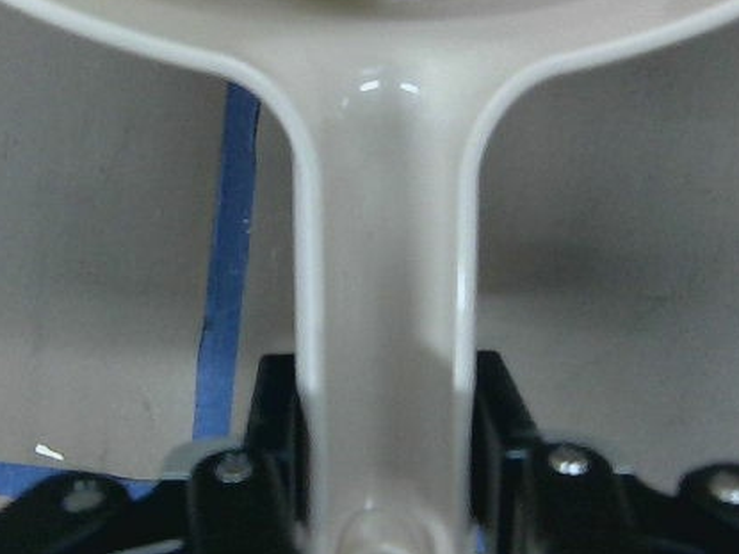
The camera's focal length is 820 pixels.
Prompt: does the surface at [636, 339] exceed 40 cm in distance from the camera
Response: Nope

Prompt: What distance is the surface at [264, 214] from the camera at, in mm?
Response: 227

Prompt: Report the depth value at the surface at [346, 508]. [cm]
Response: 14.7

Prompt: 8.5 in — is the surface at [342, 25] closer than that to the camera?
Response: Yep

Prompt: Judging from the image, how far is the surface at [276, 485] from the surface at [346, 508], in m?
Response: 0.045

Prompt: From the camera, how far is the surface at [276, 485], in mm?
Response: 105

